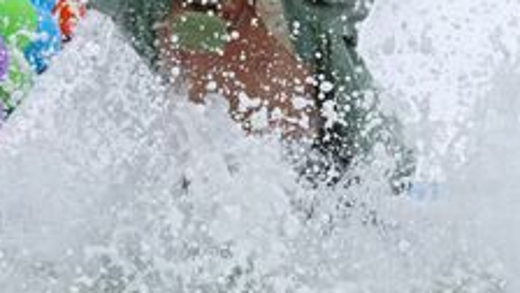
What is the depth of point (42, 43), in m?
12.843
